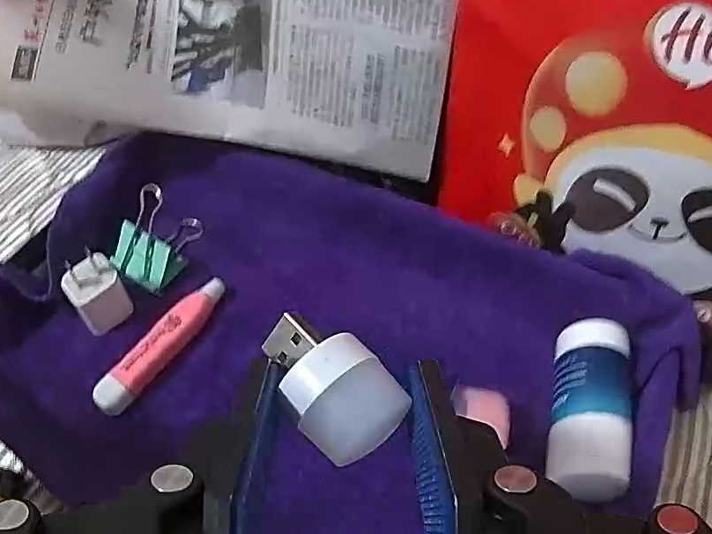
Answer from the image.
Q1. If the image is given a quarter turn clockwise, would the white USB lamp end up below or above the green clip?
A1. Below

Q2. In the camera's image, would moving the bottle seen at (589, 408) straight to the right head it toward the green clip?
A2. No

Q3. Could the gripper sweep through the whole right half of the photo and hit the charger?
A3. No

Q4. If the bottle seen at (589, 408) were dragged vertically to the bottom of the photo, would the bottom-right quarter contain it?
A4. Yes

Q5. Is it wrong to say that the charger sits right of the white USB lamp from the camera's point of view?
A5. Yes

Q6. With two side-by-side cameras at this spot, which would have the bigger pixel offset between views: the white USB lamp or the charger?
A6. The white USB lamp

